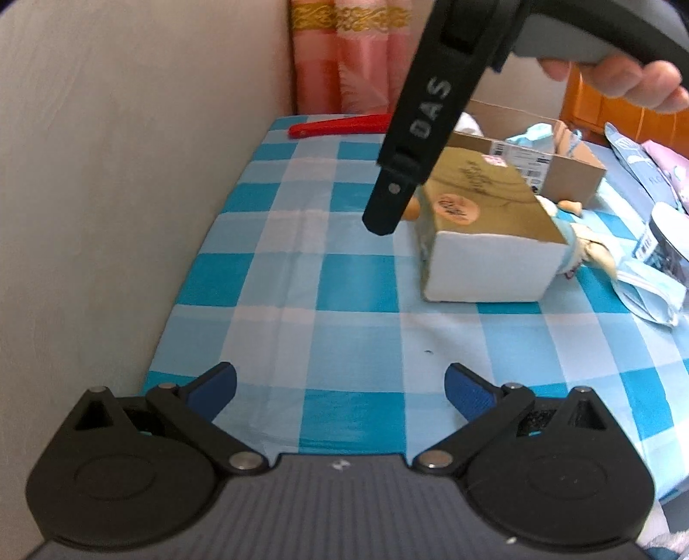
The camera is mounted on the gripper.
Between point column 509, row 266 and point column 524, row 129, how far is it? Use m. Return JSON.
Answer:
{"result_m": 0.317}
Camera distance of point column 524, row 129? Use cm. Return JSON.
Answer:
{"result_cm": 37.3}
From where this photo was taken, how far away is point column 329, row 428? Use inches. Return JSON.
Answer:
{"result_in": 6.1}
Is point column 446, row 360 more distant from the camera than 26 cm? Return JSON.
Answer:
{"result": false}
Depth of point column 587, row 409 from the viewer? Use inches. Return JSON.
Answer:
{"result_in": 2.8}
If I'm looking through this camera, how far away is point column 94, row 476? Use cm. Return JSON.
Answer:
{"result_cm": 4.0}
